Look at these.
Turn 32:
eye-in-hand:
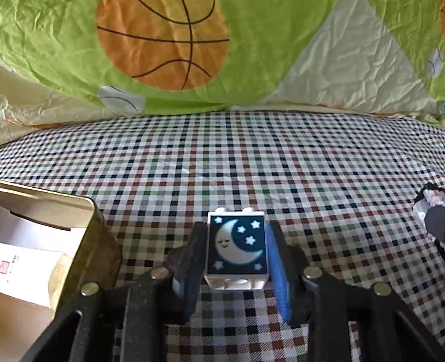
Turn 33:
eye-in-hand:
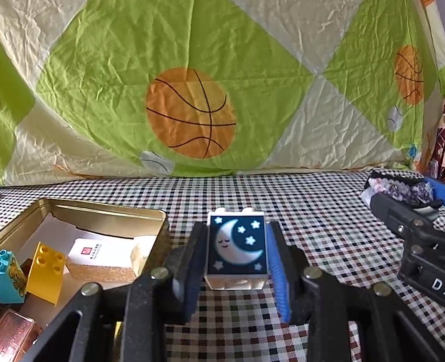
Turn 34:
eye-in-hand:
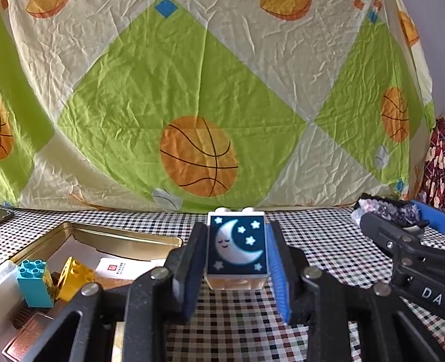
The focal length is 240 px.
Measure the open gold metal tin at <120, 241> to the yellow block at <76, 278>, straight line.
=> 0.114m
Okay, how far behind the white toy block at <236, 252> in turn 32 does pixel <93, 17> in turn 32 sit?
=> 0.072m
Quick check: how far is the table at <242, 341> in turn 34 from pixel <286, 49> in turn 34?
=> 0.514m
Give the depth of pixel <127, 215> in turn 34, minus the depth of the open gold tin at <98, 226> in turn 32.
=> 0.341m
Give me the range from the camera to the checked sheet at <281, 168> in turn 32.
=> 0.237m
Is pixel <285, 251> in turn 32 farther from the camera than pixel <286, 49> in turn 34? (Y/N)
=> N
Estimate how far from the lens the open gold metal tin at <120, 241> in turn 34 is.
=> 0.301m
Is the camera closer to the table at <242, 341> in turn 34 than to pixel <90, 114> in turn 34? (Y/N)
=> Y
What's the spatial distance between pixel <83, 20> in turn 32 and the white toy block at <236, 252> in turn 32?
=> 0.282m
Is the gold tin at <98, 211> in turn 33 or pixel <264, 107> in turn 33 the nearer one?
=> The gold tin at <98, 211> in turn 33
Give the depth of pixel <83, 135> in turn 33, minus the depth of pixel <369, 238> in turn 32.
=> 0.208m
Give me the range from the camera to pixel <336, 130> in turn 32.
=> 0.300m
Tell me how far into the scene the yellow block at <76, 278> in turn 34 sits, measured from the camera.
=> 0.188m
